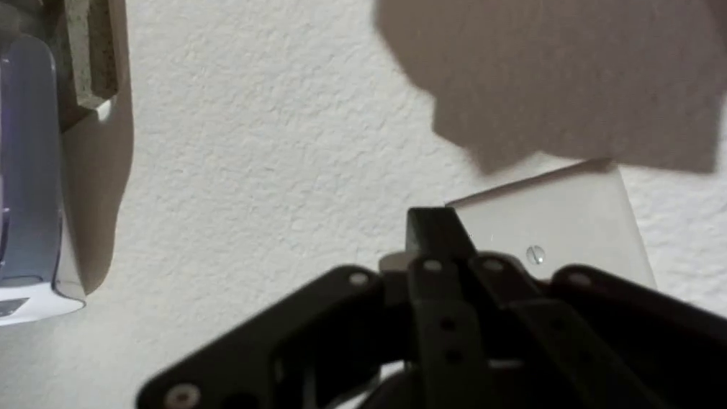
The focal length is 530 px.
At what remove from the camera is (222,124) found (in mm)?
328

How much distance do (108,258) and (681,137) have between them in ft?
1.279

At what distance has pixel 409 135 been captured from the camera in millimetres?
245

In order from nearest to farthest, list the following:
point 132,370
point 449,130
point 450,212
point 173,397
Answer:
point 173,397 < point 450,212 < point 449,130 < point 132,370

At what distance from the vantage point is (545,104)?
209 mm

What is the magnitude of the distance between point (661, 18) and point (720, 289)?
0.303ft

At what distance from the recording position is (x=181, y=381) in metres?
0.088

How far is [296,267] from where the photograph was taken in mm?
287

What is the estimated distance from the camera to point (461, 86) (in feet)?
0.754

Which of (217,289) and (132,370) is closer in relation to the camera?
(217,289)

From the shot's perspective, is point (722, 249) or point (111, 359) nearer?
point (722, 249)

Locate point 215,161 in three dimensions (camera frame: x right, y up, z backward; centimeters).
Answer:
(-9.4, 2.7, -33.1)

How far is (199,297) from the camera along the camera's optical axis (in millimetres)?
339

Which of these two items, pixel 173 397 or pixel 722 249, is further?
pixel 722 249

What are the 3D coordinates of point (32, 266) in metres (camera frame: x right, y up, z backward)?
(-0.197, -0.037, -0.305)

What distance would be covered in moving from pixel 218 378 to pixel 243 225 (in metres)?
0.230

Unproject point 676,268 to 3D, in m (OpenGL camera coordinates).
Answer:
(0.104, -0.021, -0.184)

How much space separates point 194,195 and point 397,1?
18.3 cm

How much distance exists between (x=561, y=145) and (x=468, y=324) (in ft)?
0.421

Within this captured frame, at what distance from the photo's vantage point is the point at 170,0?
36.4 cm

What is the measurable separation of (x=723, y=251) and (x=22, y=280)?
343mm

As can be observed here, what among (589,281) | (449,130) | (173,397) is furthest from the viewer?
(449,130)

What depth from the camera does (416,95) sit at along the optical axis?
9.56 inches
